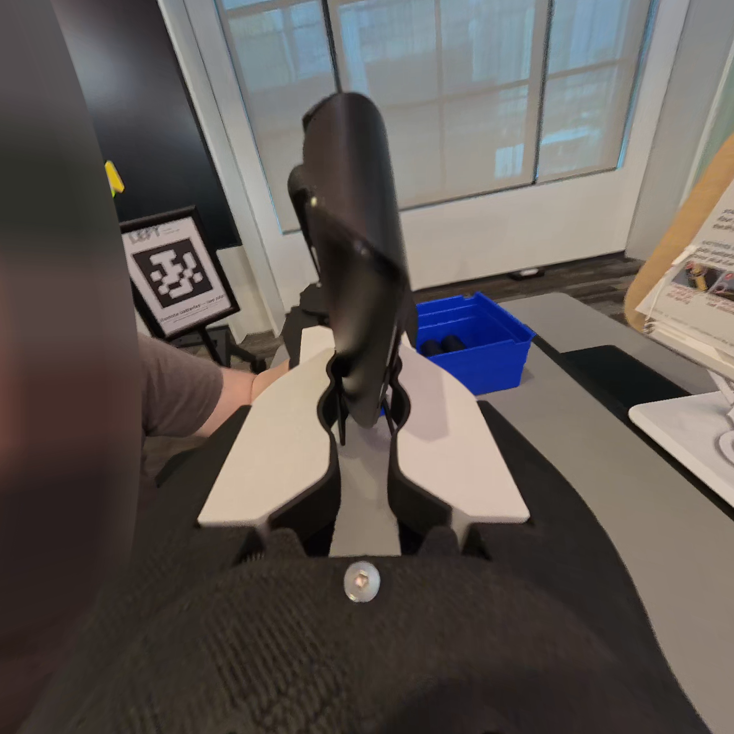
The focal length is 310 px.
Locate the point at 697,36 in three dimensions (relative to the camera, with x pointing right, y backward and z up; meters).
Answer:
(2.242, -2.087, 2.237)

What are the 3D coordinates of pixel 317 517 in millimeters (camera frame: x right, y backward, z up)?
(-12, -73, -36)

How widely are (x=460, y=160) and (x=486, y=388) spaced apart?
9.137 ft

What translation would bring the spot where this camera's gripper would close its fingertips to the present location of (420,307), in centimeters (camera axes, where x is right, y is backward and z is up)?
(11.2, -48.9, 11.6)

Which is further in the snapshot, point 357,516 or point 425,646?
point 357,516

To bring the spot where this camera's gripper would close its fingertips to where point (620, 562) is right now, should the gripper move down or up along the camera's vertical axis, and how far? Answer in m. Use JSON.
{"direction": "down", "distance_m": 0.042}

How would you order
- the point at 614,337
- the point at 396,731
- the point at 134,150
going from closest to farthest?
the point at 396,731
the point at 614,337
the point at 134,150

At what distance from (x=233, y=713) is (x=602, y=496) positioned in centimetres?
42.6

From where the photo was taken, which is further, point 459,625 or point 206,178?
point 206,178

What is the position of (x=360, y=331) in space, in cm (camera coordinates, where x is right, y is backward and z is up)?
(-0.2, -7.9, 0.9)

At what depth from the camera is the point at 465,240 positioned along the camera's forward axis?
2831 mm

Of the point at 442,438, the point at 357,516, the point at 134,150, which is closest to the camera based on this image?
the point at 442,438

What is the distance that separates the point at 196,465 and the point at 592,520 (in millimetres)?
89

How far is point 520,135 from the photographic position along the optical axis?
251.6cm

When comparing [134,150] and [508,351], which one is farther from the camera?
[134,150]

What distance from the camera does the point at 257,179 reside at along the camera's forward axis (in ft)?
8.210

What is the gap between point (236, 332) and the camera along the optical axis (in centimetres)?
272.7

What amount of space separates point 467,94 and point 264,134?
159.7 centimetres

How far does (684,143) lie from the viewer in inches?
90.00

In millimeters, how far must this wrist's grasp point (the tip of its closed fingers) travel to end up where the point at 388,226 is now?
91

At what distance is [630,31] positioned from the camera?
2.231 m

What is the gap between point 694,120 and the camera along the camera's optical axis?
86.42 inches

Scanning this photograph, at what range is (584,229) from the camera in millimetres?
2837

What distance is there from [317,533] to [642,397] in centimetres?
49.5

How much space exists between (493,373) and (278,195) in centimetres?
275.5

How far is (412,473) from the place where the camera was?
73mm

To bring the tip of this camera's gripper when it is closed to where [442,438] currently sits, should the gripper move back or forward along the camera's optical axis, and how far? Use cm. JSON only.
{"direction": "back", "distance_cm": 6.3}
